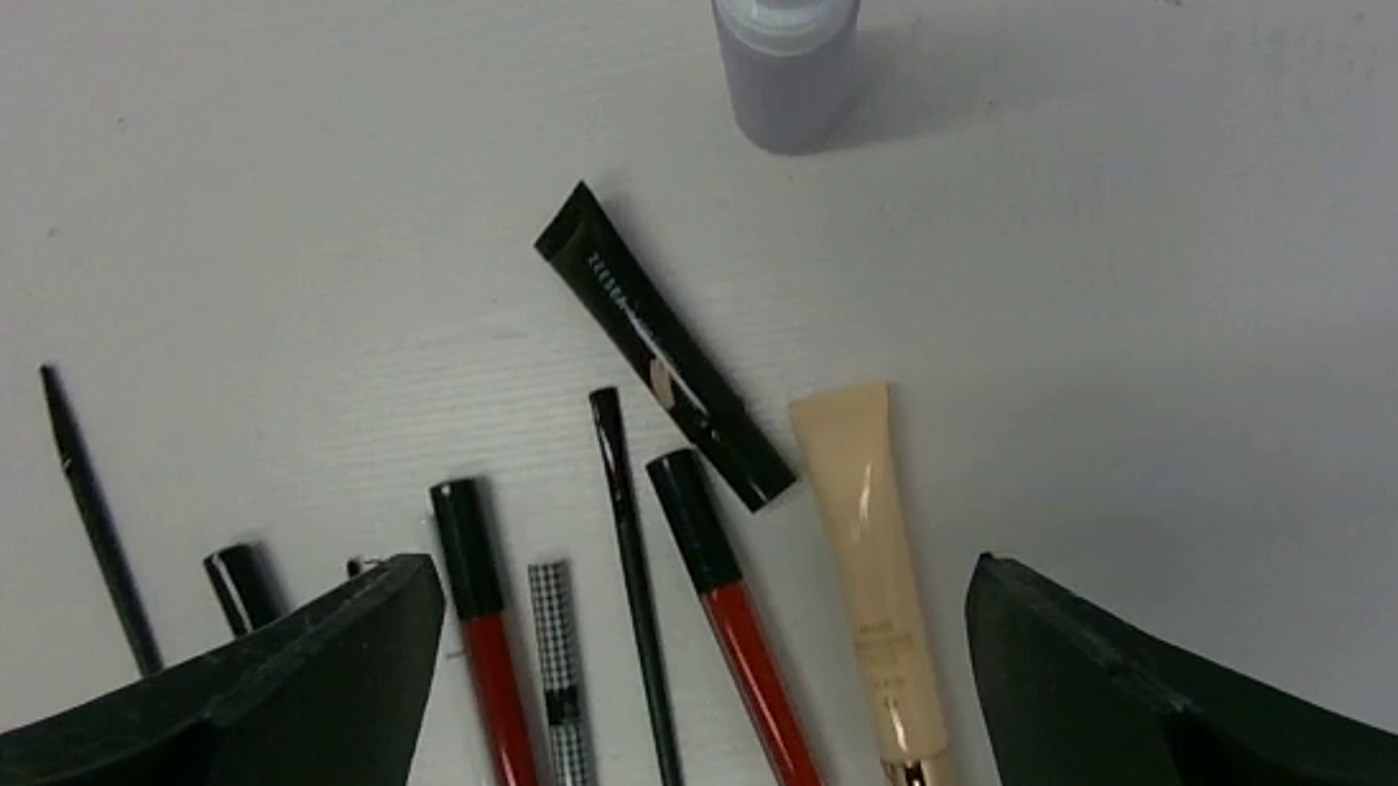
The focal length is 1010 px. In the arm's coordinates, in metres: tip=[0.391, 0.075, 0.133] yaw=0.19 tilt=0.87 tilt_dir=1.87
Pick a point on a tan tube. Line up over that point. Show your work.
Tan tube: pixel (840, 427)
Where the gripper would land: (765, 518)
Gap right in the picture ≈ 0.020 m
Gap up in the picture ≈ 0.025 m
Picture right, in the arm's axes = (cos(yaw), sin(yaw)) = (cos(0.19), sin(0.19)) = (0.982, 0.189)
Picture up, in the arm's axes = (-sin(yaw), cos(yaw)) = (-0.189, 0.982)
Move = gap right × picture right + gap up × picture up = 0.020 × (0.982, 0.189) + 0.025 × (-0.189, 0.982) = (0.015, 0.028) m
New position = tip + move = (0.391, 0.075) + (0.015, 0.028) = (0.406, 0.103) m
Distance to move = √(0.015² + 0.028²) = 0.032 m
Lined up before moving (within 0.02 m)? 0.032 ≥ 0.02, so no
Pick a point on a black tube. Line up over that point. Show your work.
Black tube: pixel (585, 248)
Where the gripper would land: (765, 518)
Gap right in the picture ≈ -0.046 m
Gap up in the picture ≈ 0.072 m
Picture right, in the arm's axes = (cos(yaw), sin(yaw)) = (cos(0.19), sin(0.19)) = (0.982, 0.189)
Picture up, in the arm's axes = (-sin(yaw), cos(yaw)) = (-0.189, 0.982)
Move = gap right × picture right + gap up × picture up = -0.046 × (0.982, 0.189) + 0.072 × (-0.189, 0.982) = (-0.059, 0.062) m
New position = tip + move = (0.391, 0.075) + (-0.059, 0.062) = (0.332, 0.137) m
Distance to move = √((-0.059)² + 0.062²) = 0.086 m
Lined up before moving (within 0.02 m)? 0.086 ≥ 0.02, so no
